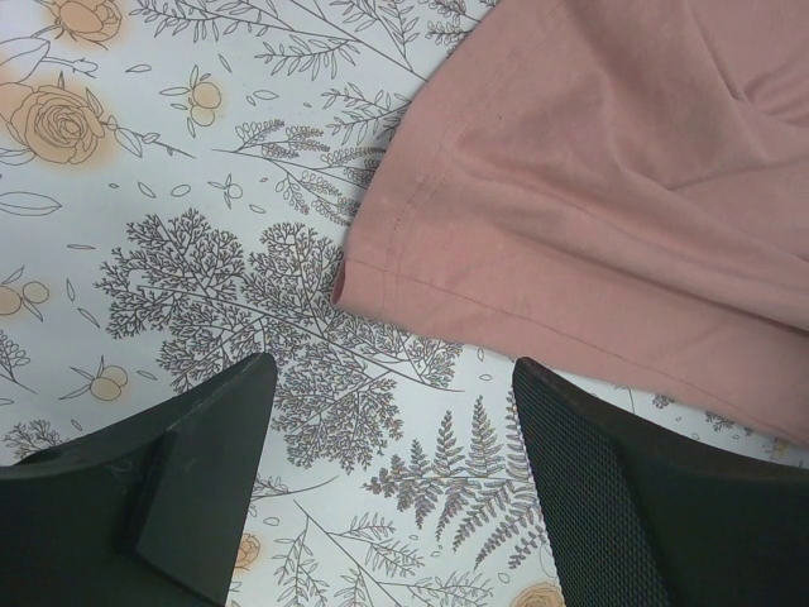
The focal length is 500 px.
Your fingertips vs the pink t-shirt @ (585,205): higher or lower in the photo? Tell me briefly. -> In the photo, the fingertips appear lower than the pink t-shirt @ (585,205).
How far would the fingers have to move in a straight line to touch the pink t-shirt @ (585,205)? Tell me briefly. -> The pink t-shirt @ (585,205) is 6.0 inches away.
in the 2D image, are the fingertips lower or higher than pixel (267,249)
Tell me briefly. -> The fingertips are lower in the 2D image.
